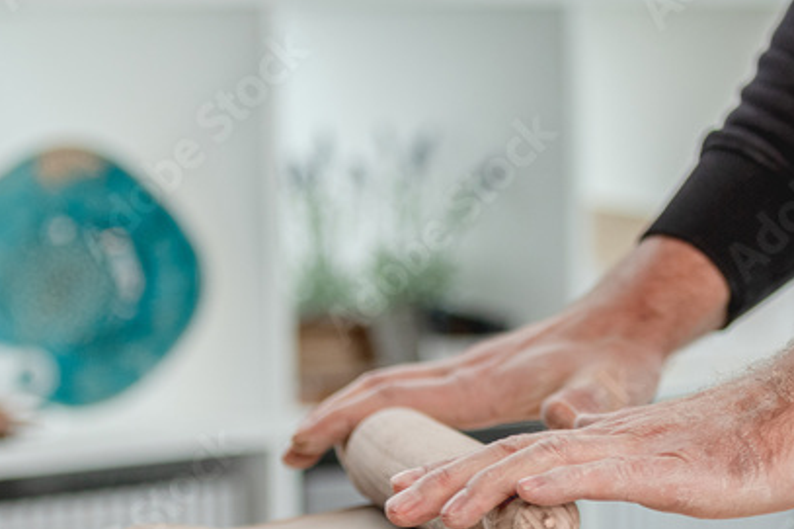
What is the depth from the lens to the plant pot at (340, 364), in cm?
280.3
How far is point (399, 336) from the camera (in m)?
2.824
